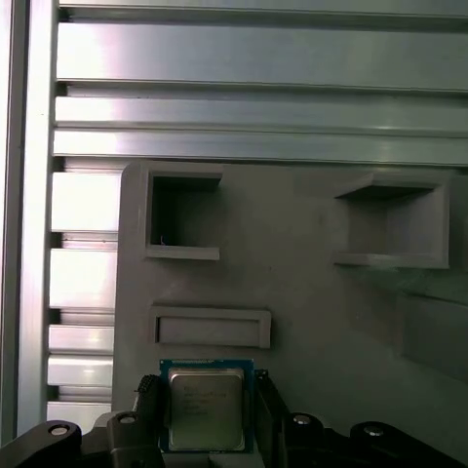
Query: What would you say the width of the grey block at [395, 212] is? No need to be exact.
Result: 0.05 m.
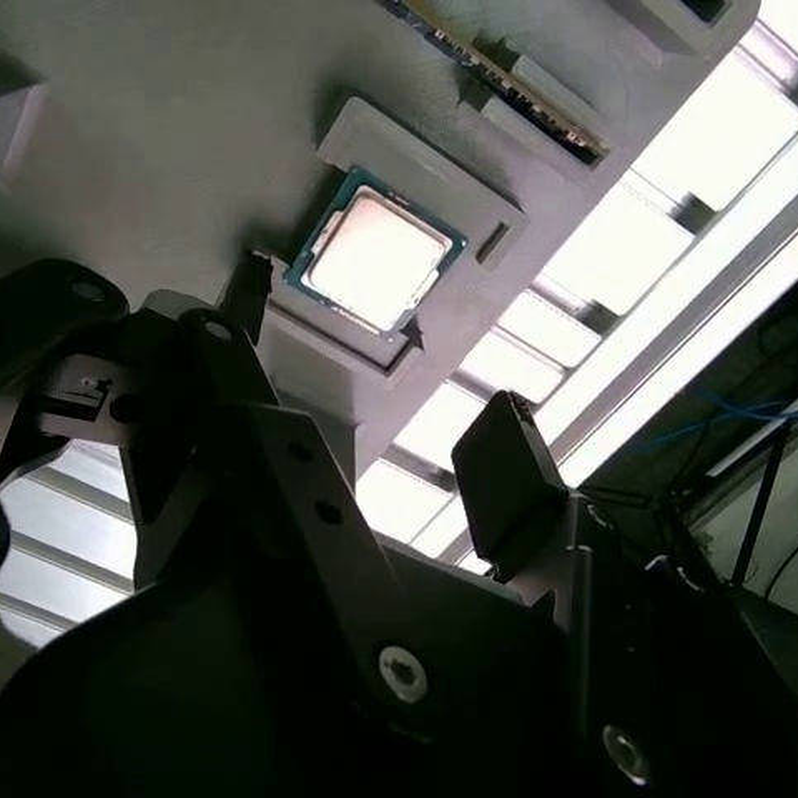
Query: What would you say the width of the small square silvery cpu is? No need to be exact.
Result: 0.04 m.
